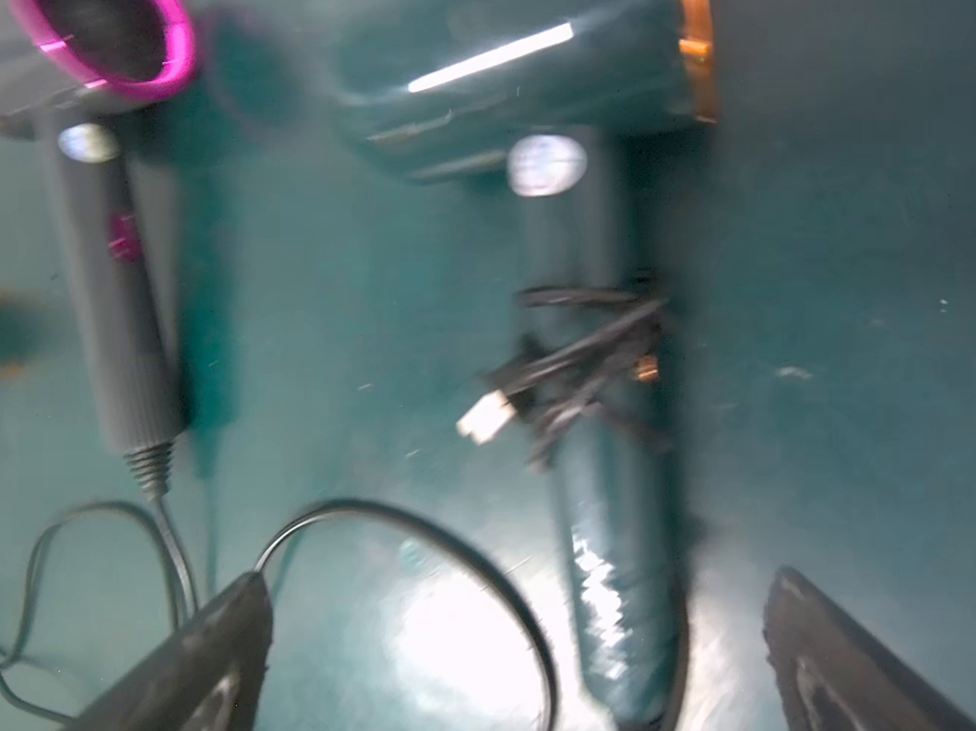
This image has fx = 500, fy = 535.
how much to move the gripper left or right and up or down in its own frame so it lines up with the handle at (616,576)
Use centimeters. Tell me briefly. Move the gripper 3.1cm right and 4.7cm down.
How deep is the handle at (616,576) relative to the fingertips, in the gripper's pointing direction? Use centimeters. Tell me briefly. 4.2cm in the pointing direction.
